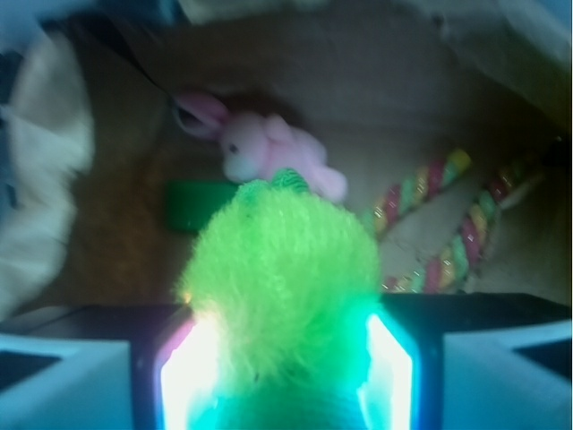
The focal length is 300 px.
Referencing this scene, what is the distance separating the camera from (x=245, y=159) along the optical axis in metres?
0.170

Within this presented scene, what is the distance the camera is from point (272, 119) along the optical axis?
17.3cm

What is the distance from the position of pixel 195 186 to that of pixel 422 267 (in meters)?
0.142

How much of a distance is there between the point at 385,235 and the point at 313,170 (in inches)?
2.24

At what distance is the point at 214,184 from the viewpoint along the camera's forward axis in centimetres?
18.2

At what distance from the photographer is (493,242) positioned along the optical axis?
159mm

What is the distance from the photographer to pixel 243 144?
0.171 m

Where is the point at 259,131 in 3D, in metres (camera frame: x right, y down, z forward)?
(-0.008, -0.051, 0.171)

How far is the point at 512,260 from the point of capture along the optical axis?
0.522 ft

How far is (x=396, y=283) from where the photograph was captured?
167 mm

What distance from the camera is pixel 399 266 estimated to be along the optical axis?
0.170m

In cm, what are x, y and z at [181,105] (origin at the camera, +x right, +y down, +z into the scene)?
(-5.5, -6.9, 17.7)

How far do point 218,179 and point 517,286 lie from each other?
7.38 inches

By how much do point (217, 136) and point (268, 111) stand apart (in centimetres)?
3.5
